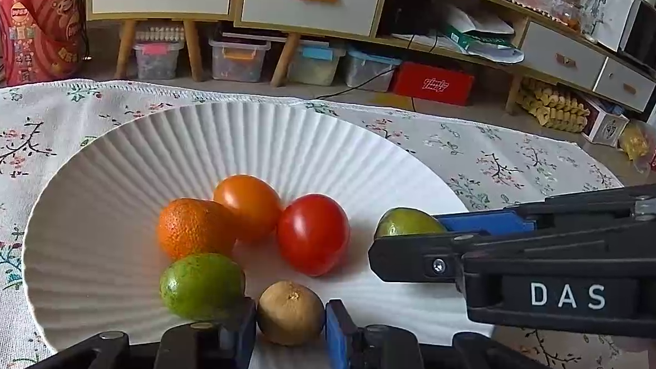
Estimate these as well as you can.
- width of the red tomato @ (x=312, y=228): 35 millimetres
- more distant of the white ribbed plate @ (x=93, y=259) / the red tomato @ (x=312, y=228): the red tomato
